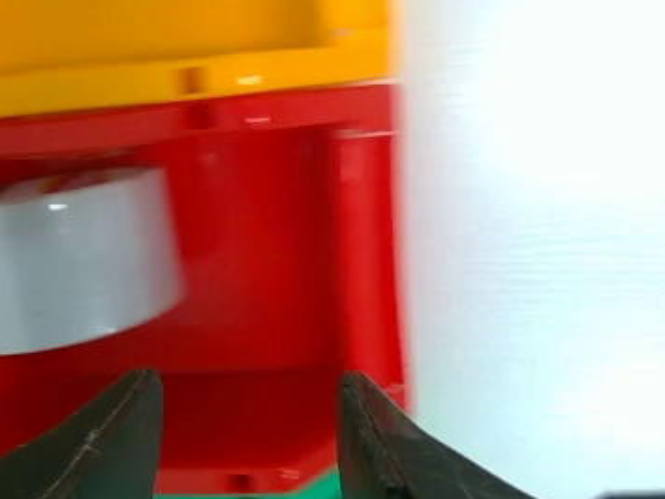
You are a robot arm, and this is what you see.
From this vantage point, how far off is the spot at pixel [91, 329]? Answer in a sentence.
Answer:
The camera is separated from the spot at pixel [91, 329] by 21.8 cm.
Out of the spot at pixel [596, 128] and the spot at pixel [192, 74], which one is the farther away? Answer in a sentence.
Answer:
When the spot at pixel [596, 128] and the spot at pixel [192, 74] are compared by camera distance, the farther is the spot at pixel [596, 128].
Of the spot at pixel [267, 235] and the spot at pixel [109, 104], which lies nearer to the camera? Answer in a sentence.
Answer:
The spot at pixel [267, 235] and the spot at pixel [109, 104] differ in depth, and the closer of them is the spot at pixel [109, 104].
